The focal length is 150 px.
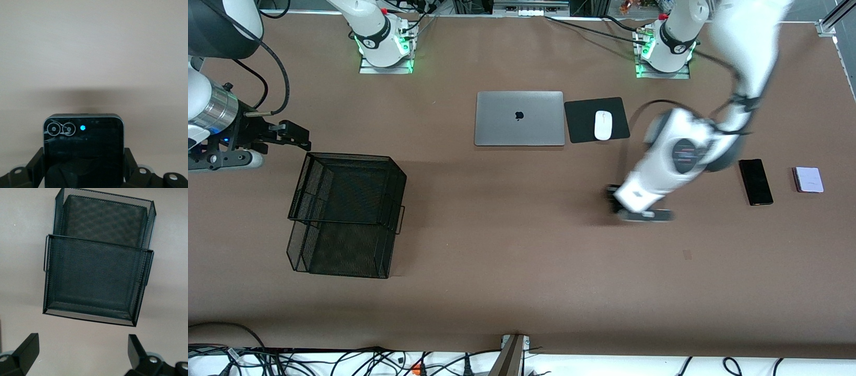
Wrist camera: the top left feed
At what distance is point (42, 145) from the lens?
23.5 centimetres

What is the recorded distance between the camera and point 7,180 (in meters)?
0.102

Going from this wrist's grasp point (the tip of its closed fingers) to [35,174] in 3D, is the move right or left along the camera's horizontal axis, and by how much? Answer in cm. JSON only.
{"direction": "left", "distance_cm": 3.8}

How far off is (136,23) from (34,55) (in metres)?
0.149

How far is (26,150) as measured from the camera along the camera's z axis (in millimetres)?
235

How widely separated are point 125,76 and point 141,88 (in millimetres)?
32

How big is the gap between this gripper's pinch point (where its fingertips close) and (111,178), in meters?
0.042

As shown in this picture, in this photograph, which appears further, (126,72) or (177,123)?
(177,123)

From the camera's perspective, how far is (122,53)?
218 mm

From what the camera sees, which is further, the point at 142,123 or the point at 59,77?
the point at 142,123

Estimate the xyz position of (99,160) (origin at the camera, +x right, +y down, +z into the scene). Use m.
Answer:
(0.005, 0.058, 0.131)

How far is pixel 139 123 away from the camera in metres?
0.239

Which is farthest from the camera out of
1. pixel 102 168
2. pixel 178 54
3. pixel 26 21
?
pixel 178 54

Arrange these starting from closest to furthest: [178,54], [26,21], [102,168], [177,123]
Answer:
[102,168], [26,21], [178,54], [177,123]

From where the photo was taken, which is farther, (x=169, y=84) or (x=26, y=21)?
(x=169, y=84)

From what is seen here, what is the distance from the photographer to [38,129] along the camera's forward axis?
0.230 m

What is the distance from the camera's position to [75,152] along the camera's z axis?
13.1 centimetres

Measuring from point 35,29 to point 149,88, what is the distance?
18.2cm

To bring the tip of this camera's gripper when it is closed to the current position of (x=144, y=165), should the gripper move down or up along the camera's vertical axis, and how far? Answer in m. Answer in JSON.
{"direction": "down", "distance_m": 0.056}

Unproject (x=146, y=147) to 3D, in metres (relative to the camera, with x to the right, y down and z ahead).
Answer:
(0.086, 0.088, 0.247)

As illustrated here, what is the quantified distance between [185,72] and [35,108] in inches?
9.12

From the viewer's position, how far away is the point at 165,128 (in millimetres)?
243

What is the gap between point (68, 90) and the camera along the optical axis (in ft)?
0.729

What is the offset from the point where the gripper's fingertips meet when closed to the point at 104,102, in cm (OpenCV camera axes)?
(2.5, -5.1, 6.6)

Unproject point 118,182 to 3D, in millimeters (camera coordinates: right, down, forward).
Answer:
(21, 77, 131)

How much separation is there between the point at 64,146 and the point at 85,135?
0.020m

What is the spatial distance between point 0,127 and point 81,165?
0.528ft
